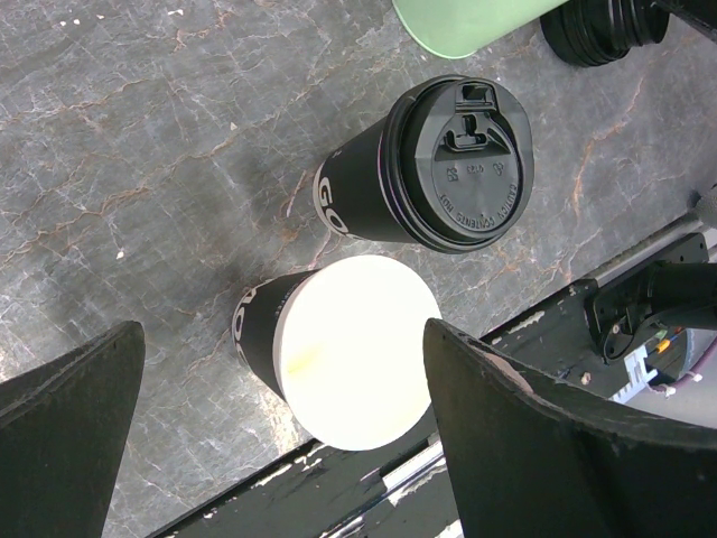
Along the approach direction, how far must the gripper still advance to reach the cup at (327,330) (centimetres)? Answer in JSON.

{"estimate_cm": 3.3}

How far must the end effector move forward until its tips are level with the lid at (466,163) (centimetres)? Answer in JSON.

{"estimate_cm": 10.8}

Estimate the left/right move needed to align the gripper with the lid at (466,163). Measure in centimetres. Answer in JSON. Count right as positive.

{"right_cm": 9.0}

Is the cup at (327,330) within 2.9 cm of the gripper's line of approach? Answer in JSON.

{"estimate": false}

